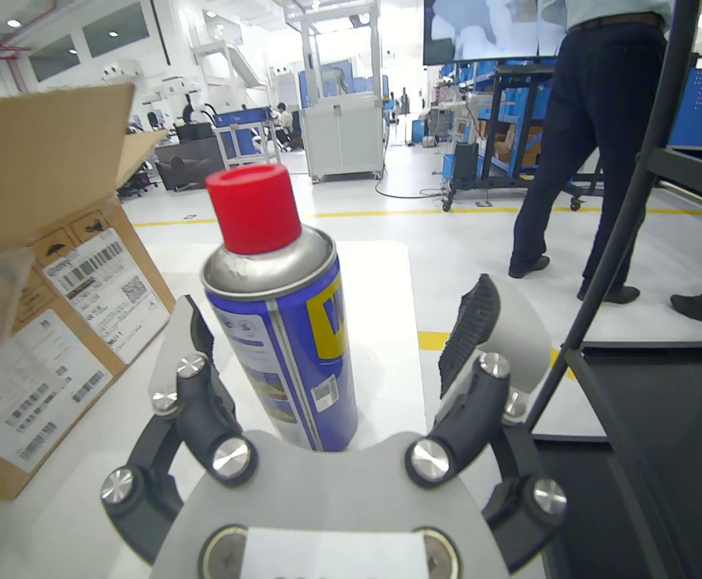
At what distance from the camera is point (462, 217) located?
78.21 inches

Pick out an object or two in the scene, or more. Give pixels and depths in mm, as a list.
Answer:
- spray can (285, 307): 105 mm

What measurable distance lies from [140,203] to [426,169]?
3.988 metres

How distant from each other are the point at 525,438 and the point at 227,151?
416.0 centimetres

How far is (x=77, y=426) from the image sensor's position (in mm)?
223

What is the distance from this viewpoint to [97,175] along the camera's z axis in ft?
0.714

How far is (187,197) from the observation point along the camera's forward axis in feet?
11.674

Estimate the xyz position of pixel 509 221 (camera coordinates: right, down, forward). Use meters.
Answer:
(1.208, -0.403, 1.823)

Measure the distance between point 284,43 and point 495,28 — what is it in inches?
200.77

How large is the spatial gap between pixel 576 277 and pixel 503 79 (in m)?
1.591

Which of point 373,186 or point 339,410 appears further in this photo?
point 373,186

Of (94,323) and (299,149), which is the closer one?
(94,323)

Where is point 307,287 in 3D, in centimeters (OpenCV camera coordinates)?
(-1.4, 0.4, 10.5)

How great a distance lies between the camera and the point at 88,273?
23.5 centimetres

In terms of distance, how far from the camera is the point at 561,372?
47.0 cm

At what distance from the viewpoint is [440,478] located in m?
0.052

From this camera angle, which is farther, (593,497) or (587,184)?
(587,184)

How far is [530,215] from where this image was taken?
112.1 centimetres
